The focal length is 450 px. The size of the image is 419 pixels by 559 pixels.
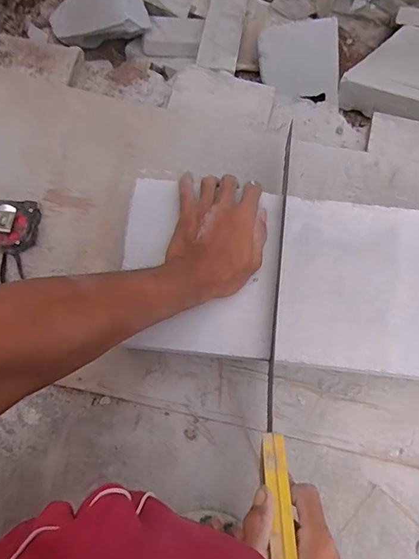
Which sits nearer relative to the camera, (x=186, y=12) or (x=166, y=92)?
(x=166, y=92)

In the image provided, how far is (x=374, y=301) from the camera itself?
493mm

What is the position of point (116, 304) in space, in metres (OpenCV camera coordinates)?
(-0.075, 0.020, 0.368)

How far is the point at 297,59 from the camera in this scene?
0.840 metres

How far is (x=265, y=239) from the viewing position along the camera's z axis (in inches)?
19.99

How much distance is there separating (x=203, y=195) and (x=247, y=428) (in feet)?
0.915

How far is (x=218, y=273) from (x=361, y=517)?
0.336m

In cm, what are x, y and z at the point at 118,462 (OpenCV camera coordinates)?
(-10.7, 21.8, 54.2)

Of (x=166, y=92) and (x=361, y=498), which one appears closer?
(x=361, y=498)

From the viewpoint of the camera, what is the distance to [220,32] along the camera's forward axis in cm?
86.0

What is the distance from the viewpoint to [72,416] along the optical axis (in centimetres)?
55.0

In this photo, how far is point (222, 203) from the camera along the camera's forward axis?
488 mm

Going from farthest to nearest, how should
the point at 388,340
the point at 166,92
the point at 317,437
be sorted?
the point at 166,92, the point at 317,437, the point at 388,340

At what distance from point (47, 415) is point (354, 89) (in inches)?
29.47

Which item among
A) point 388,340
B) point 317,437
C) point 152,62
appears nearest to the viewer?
point 388,340

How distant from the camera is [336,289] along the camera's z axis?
50.0 cm

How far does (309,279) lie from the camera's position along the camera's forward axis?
1.646 ft

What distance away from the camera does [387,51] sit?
2.761ft

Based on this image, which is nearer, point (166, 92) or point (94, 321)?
point (94, 321)

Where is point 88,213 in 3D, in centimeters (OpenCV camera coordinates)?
(-16.0, -8.6, 60.4)

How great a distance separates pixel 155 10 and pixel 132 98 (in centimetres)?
35.0

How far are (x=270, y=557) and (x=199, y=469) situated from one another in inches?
7.41

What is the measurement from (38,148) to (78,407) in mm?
346
